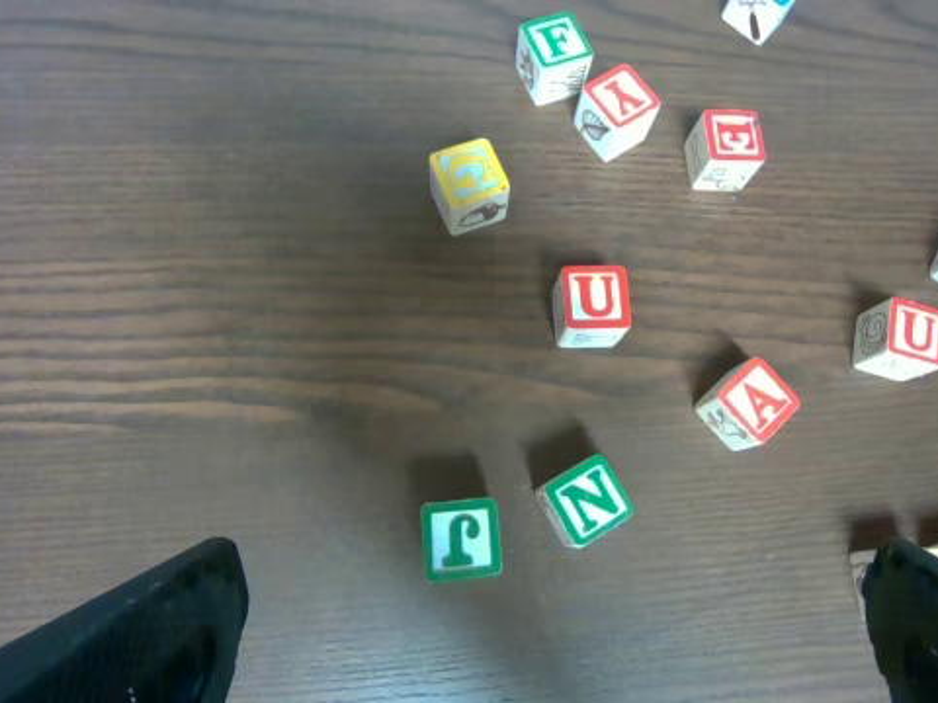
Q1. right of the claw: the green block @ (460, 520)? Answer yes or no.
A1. no

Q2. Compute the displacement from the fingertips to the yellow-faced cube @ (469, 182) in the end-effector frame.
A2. 3.7 cm to the left, 1.3 cm up and 22.9 cm forward

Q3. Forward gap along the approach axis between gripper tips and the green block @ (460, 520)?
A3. roughly 12.7 cm

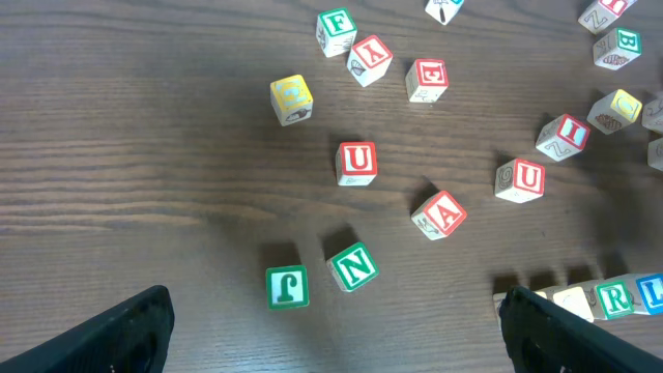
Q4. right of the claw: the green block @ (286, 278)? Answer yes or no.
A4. no

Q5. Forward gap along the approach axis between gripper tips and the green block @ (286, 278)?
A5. roughly 12.6 cm

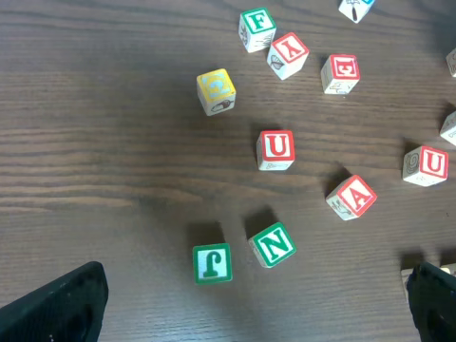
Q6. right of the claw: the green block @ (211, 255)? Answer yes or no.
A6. no

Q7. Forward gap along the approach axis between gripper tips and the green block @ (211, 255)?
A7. roughly 12.6 cm

